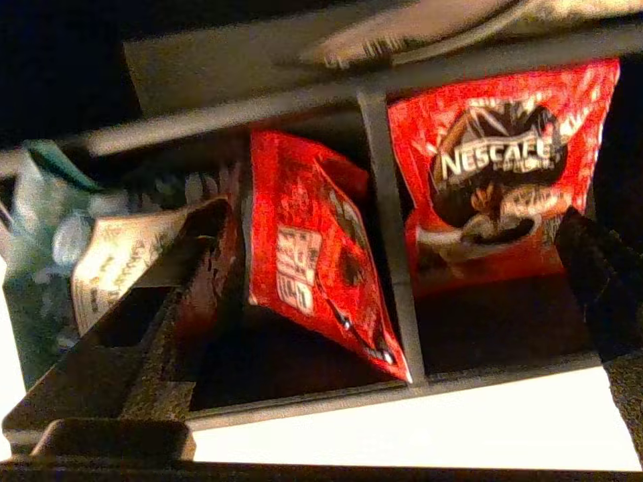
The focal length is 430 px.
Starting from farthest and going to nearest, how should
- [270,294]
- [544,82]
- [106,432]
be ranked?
1. [270,294]
2. [544,82]
3. [106,432]

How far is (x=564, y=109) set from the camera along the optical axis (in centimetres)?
13.0

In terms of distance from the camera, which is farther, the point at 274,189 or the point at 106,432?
the point at 274,189

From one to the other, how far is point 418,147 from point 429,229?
0.030 m

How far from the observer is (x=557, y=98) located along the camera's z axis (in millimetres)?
129

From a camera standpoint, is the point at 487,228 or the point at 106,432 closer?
the point at 106,432

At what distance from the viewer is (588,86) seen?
0.415ft

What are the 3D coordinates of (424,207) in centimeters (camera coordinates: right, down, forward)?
(3.5, -1.2, 14.6)

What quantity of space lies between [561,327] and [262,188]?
0.377ft

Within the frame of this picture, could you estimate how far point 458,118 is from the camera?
131mm

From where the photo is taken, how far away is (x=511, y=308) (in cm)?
15.5

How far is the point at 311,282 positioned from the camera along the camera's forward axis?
152mm

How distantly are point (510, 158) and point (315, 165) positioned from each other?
64mm

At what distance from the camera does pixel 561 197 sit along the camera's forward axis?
0.477 ft

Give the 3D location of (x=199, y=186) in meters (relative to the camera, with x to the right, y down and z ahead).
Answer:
(-0.039, -0.017, 0.141)

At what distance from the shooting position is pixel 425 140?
5.30 inches
